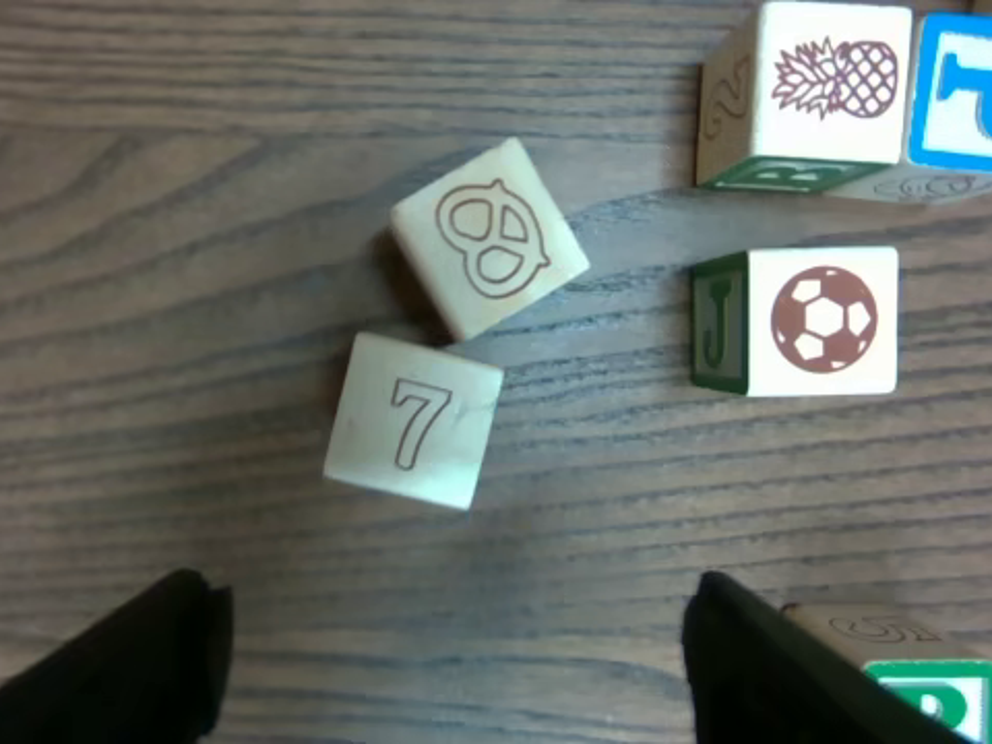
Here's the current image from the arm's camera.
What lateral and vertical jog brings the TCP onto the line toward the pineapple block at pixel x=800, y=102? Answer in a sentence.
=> To point right at the pineapple block at pixel x=800, y=102, I need to shift 0.072 m to the right and 0.063 m up.
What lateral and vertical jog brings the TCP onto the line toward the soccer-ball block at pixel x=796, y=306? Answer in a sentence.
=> To point right at the soccer-ball block at pixel x=796, y=306, I need to shift 0.072 m to the right and 0.026 m up.
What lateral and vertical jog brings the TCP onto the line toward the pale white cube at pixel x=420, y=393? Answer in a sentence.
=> To point right at the pale white cube at pixel x=420, y=393, I need to shift 0.002 m to the left and 0.011 m up.
